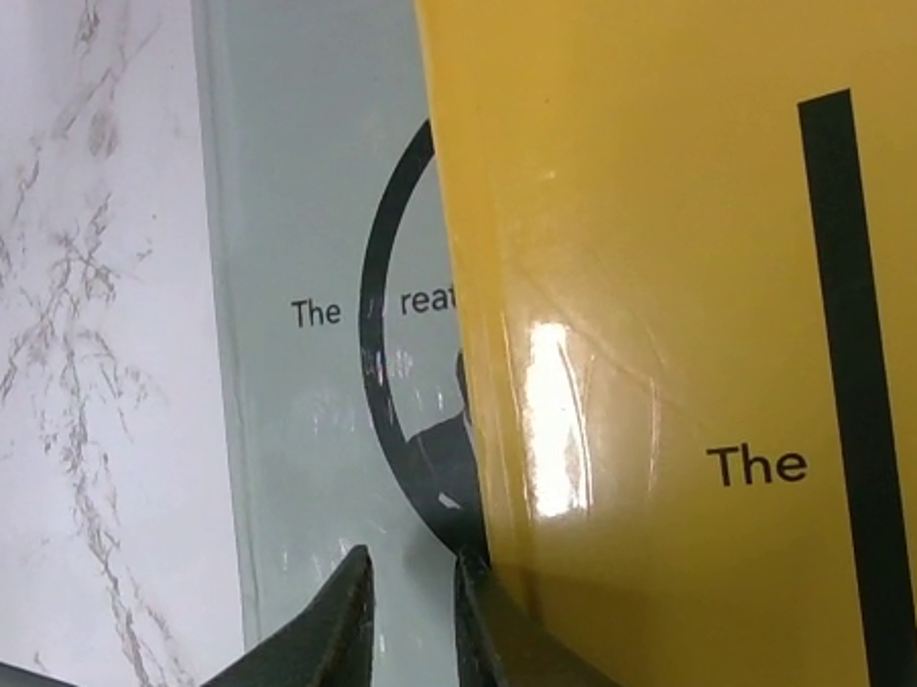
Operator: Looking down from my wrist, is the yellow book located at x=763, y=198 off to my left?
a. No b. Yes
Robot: a. No
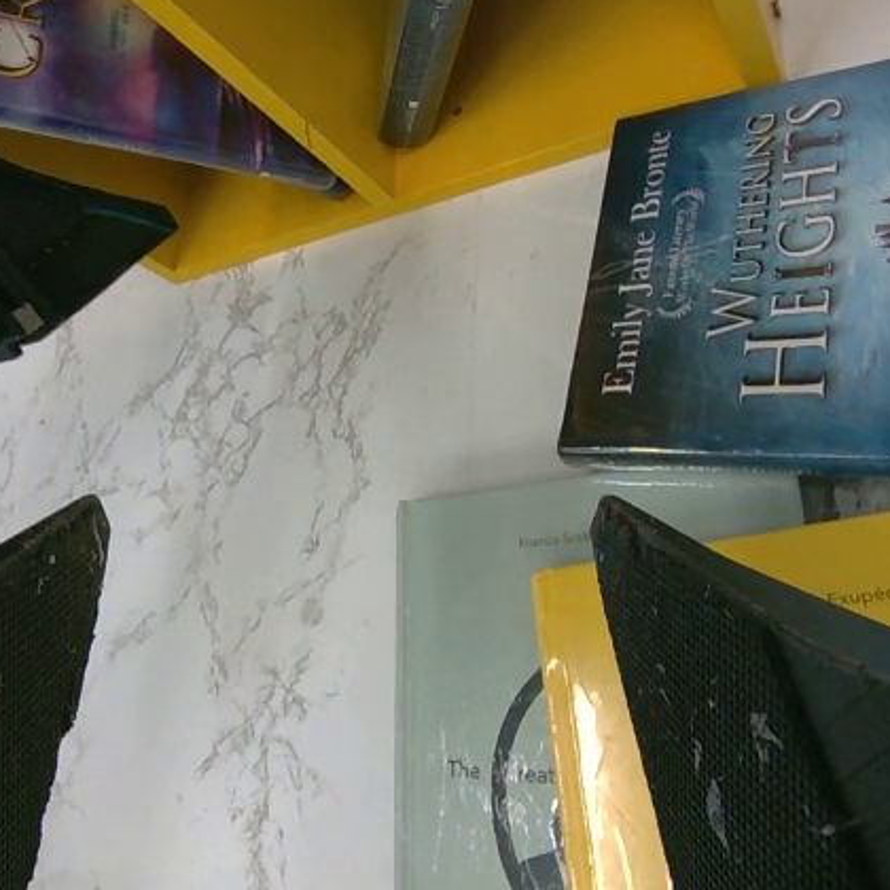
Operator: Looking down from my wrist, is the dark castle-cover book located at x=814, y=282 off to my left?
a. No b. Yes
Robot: a. No
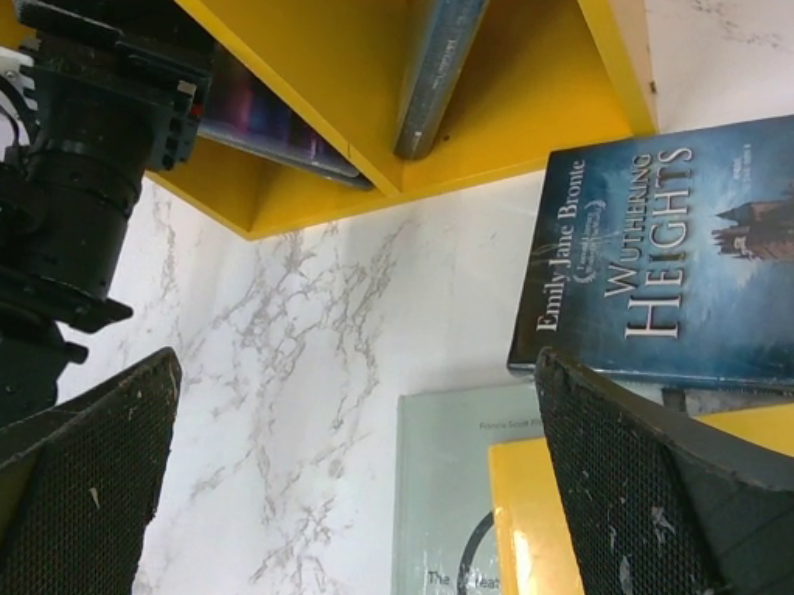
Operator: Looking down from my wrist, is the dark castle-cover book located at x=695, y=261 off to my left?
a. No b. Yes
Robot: a. No
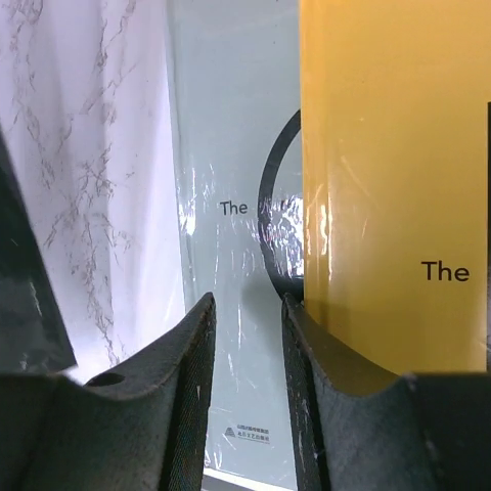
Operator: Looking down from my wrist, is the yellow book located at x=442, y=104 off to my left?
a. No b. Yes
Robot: a. No
